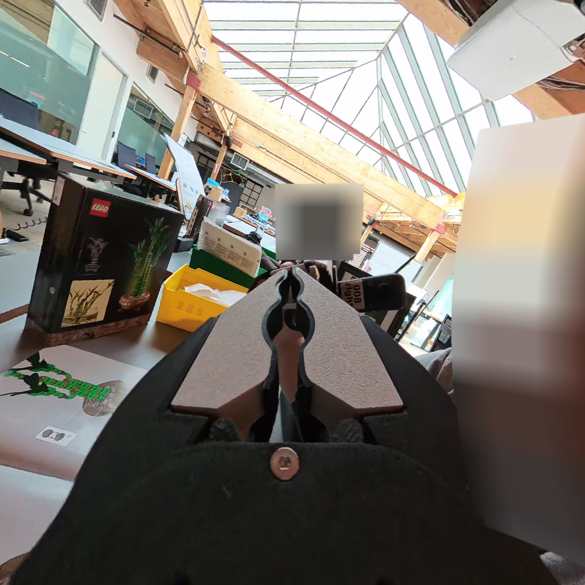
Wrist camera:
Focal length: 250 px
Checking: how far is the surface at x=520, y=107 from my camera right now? Roughly 3976 mm
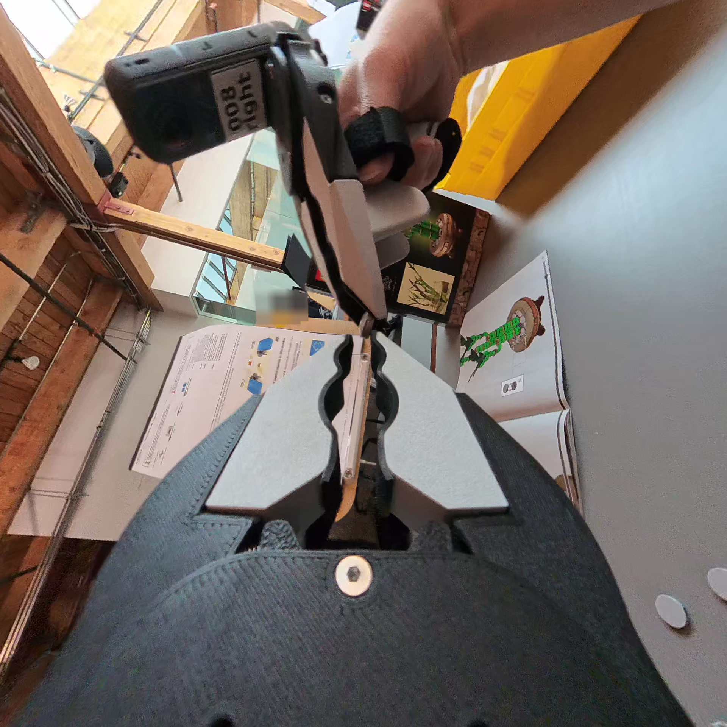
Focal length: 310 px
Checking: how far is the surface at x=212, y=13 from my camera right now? Roughly 4296 mm
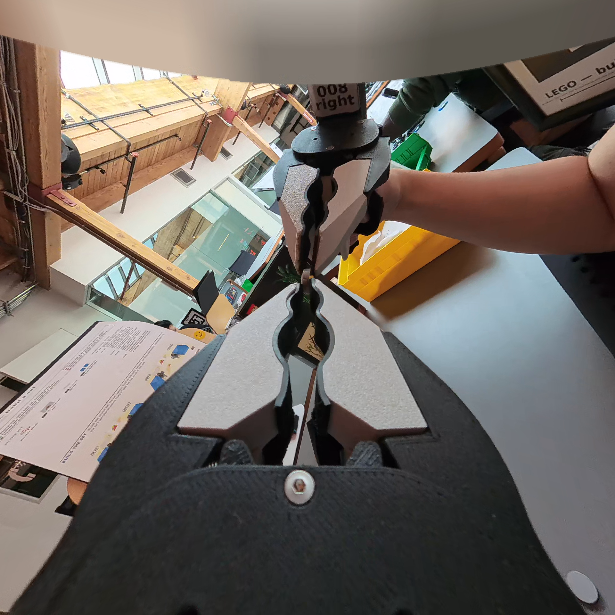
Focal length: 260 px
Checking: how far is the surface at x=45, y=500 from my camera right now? Roughly 2978 mm
